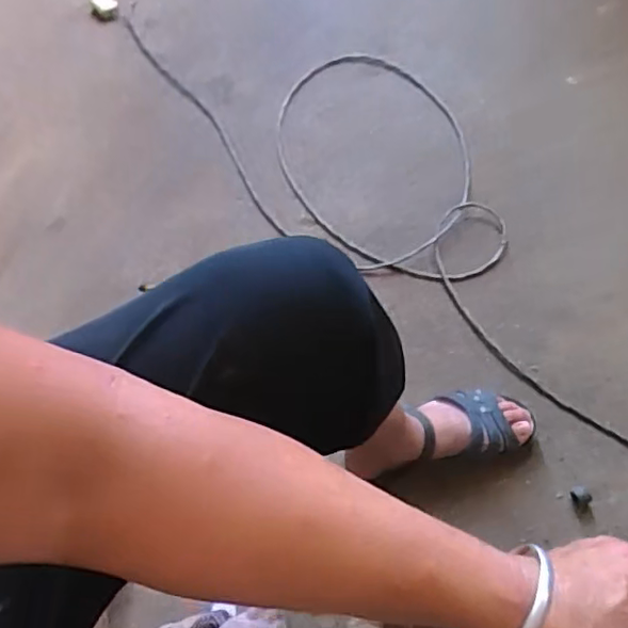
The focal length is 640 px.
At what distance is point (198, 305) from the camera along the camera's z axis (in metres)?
0.38

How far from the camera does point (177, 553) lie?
0.28 metres

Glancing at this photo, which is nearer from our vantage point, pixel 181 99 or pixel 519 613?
pixel 519 613

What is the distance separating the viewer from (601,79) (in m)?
1.04

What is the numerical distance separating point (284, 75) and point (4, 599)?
37.77 inches

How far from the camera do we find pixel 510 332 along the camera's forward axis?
2.860 ft

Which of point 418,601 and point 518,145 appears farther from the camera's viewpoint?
point 518,145

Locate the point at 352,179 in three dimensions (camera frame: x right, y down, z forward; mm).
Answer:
(63, -209, 1005)

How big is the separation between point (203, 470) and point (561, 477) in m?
0.63

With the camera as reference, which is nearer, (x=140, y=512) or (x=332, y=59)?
(x=140, y=512)

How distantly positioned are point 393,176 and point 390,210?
64 millimetres

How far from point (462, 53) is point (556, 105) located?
0.22 meters

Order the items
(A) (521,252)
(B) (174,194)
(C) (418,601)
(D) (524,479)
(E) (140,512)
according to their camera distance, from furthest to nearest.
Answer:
(B) (174,194) → (A) (521,252) → (D) (524,479) → (C) (418,601) → (E) (140,512)

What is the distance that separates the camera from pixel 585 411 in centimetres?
80.4

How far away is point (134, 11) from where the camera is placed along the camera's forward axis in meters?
1.23

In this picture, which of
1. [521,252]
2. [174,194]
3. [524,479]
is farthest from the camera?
[174,194]

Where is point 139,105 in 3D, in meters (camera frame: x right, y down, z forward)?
(-0.296, -0.359, 1.150)

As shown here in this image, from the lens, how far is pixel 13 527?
0.26 meters

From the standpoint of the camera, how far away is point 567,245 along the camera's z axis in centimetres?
91.7

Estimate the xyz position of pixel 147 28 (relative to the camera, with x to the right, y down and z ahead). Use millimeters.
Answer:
(-299, -523, 1224)

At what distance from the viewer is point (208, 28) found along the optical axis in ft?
3.99

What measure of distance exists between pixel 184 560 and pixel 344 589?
0.07 metres

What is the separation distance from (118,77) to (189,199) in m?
0.32
